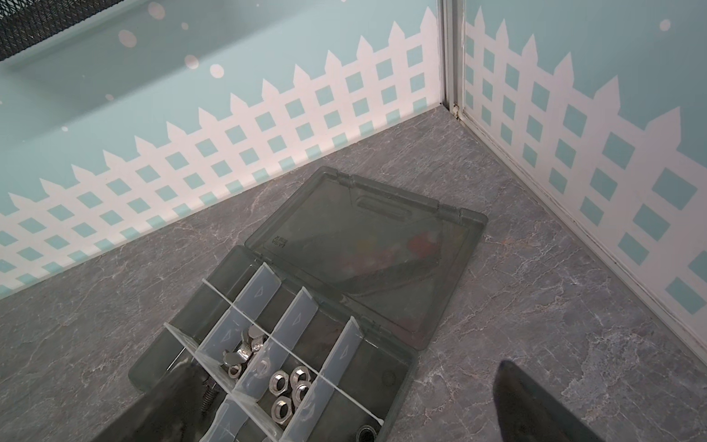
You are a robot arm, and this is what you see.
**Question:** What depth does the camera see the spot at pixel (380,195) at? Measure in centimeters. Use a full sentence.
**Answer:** The z-distance from the camera to the spot at pixel (380,195) is 49.1 centimeters.

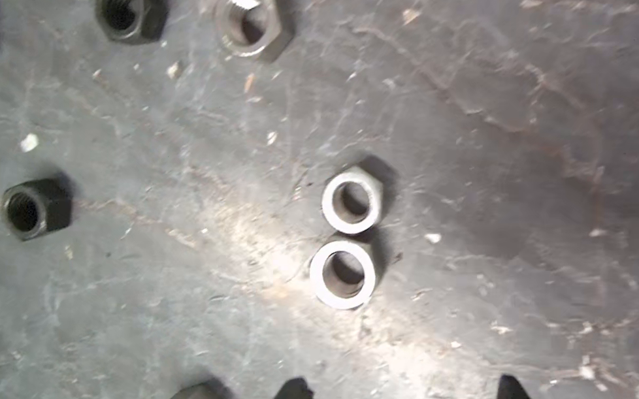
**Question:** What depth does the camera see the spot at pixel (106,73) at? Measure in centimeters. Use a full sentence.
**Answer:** The z-distance from the camera to the spot at pixel (106,73) is 19.4 centimeters.

